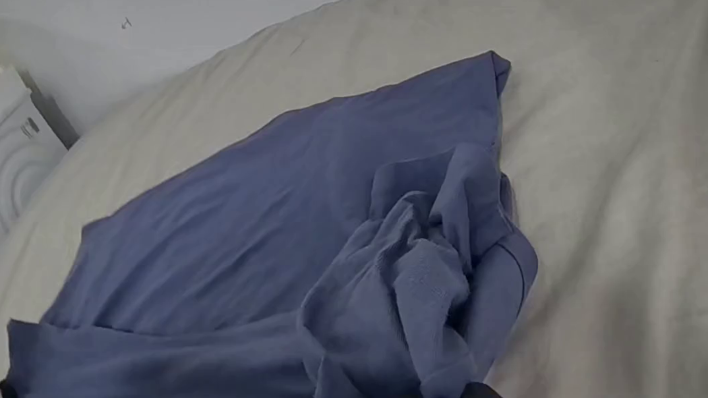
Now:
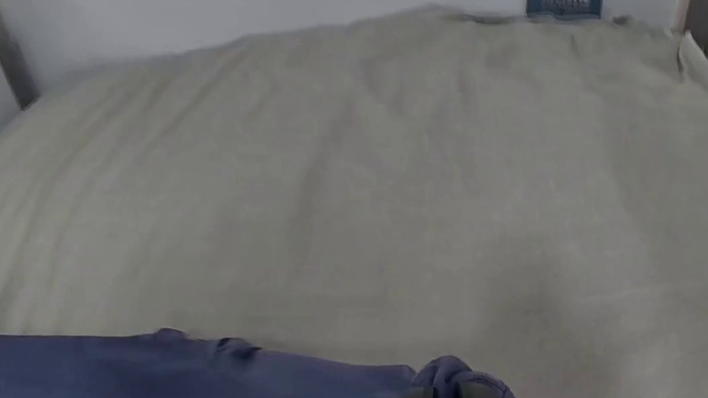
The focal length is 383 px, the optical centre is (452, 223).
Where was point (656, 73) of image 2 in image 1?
out of view
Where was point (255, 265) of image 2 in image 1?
[320, 95]
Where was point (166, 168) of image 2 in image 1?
[239, 92]
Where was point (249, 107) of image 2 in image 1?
[290, 49]
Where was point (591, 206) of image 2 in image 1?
[527, 15]
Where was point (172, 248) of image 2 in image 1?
[259, 114]
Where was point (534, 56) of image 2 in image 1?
out of view
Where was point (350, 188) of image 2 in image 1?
[375, 50]
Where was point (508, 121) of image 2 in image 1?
out of view
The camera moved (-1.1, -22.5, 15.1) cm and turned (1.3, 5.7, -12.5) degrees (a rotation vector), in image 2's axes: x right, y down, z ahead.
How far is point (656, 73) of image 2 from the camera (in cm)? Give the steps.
Match in image 1: out of view, so can't triangulate
Estimated depth: about 49.5 cm
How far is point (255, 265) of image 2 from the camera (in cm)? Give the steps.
Match in image 1: (320, 95)
Lens distortion: too large to triangulate
Estimated depth: about 28.9 cm
